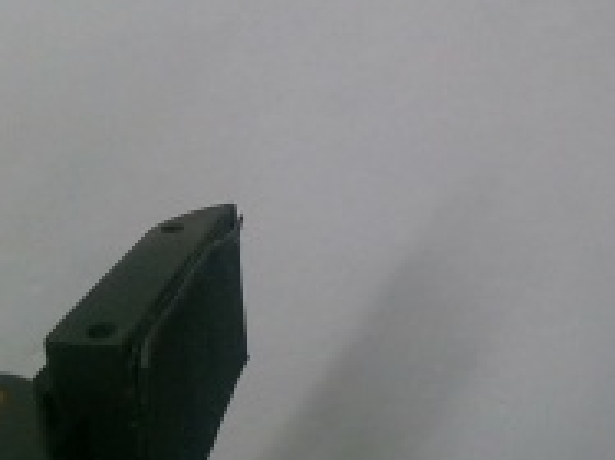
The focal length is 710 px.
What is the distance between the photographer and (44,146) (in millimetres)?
174

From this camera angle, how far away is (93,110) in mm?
178

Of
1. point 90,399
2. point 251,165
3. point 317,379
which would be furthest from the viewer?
point 251,165

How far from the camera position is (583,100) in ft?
0.579

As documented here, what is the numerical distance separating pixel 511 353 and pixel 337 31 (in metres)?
0.094

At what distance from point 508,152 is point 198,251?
0.342ft

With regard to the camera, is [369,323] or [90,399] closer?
[90,399]

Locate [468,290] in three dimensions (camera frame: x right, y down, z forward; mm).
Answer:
(36, 14, 156)

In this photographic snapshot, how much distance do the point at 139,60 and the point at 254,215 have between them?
0.171 ft

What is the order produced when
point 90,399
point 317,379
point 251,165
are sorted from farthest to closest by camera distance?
1. point 251,165
2. point 317,379
3. point 90,399

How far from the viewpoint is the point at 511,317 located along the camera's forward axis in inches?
6.03

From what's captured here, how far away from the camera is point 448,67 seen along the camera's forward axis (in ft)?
0.596

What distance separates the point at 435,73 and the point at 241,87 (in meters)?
0.049

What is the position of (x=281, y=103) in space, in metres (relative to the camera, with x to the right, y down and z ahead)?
(-0.006, -0.031, 0.178)

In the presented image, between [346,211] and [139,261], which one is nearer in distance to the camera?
[139,261]

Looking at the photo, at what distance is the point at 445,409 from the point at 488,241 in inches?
1.59

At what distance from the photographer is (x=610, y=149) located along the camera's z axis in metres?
0.170

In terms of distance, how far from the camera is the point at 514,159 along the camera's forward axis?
17.0 centimetres

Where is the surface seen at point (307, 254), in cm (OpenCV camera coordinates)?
(0.1, 0.6, 16.1)

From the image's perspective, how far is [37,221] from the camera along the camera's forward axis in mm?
166

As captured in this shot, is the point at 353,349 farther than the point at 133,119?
No

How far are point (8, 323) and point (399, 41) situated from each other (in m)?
0.114

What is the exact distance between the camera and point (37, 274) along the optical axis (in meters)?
0.161
